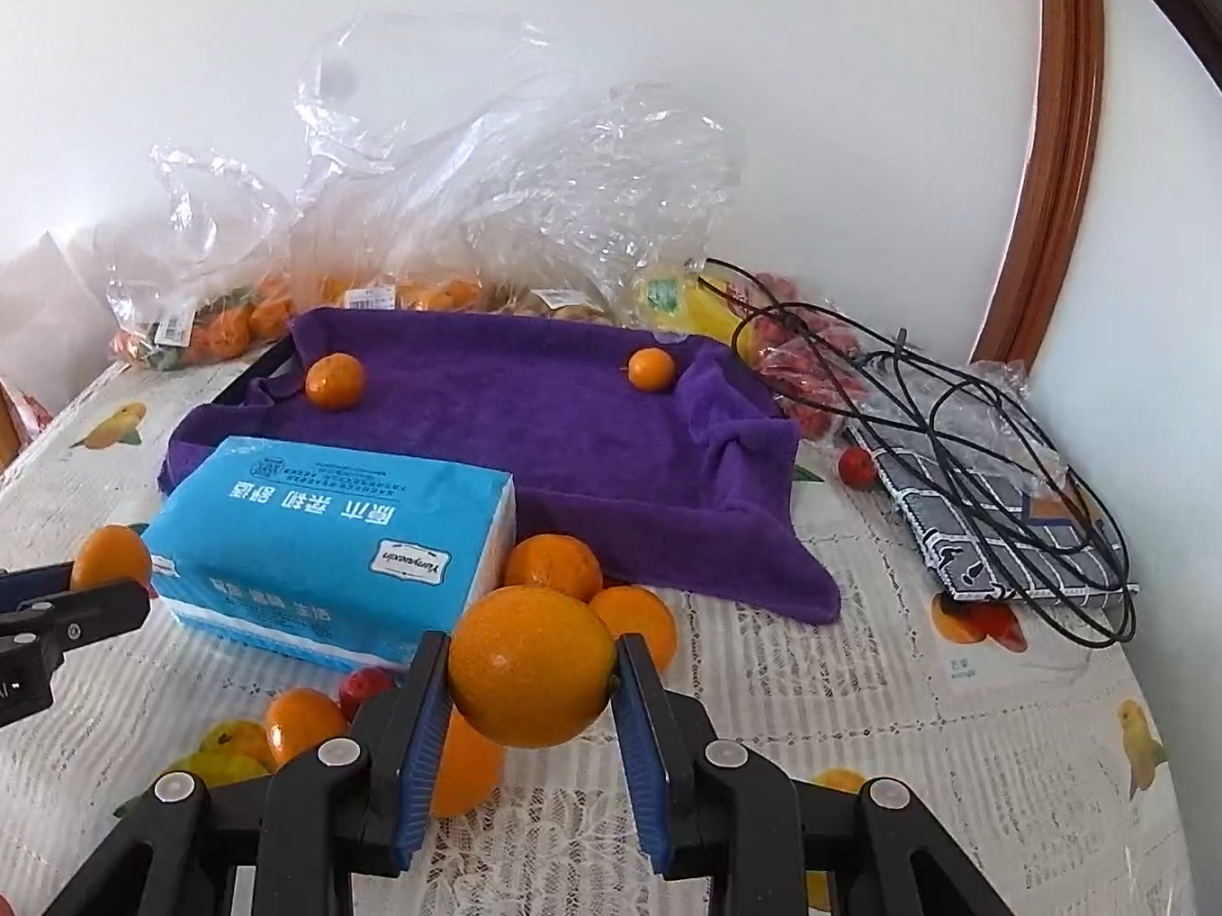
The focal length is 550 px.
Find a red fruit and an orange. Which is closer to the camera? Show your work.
Red fruit: pixel (854, 466), depth ≈ 31.8 cm
Orange: pixel (529, 660), depth ≈ 10.0 cm
Comparison: 10.0 < 31.8
Answer: orange
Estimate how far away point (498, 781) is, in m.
0.174
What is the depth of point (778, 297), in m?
0.430
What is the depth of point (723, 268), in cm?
47.4
